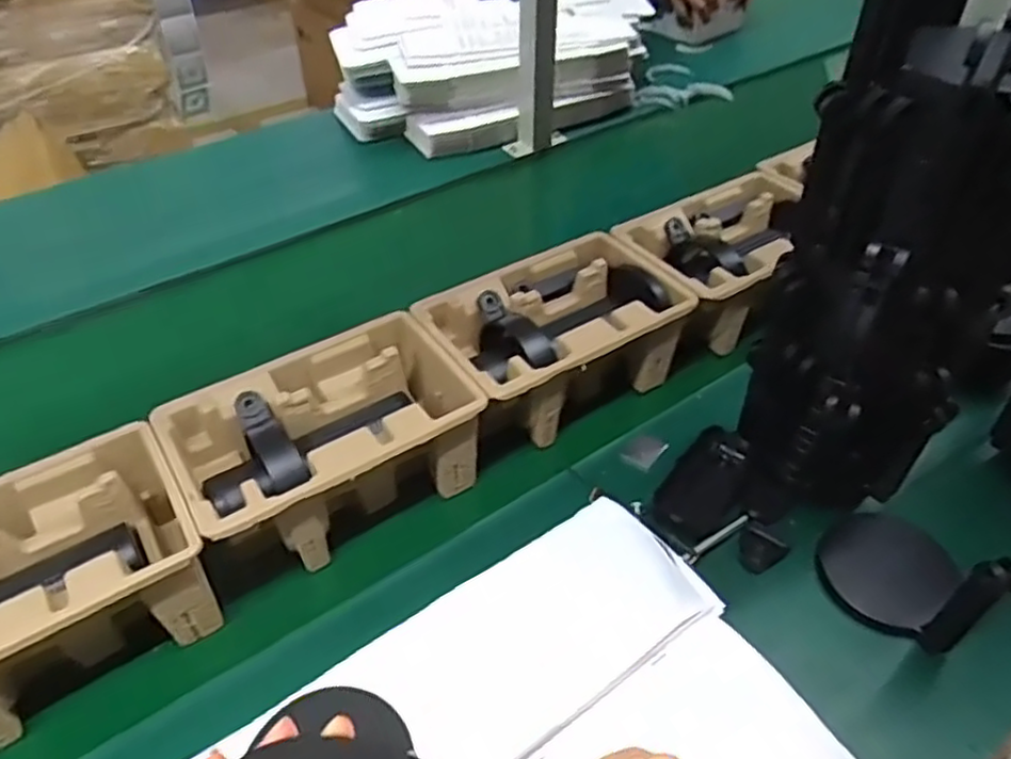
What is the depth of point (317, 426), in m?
0.544
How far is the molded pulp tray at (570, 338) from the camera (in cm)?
68.4
